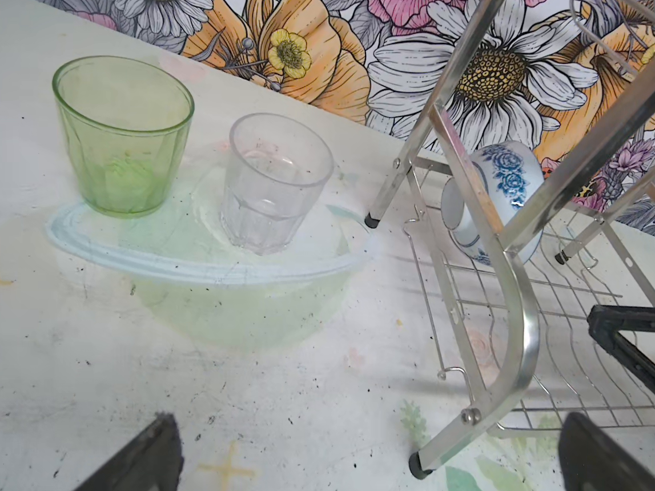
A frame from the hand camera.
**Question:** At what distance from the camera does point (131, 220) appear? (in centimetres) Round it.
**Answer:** 33 cm

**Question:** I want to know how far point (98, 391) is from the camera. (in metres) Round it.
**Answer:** 0.25 m

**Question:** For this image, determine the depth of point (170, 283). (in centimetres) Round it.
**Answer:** 31 cm

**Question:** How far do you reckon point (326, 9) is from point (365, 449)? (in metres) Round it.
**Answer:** 0.46 m

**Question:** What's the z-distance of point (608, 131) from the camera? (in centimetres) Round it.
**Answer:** 16 cm

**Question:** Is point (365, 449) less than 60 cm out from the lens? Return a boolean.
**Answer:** true

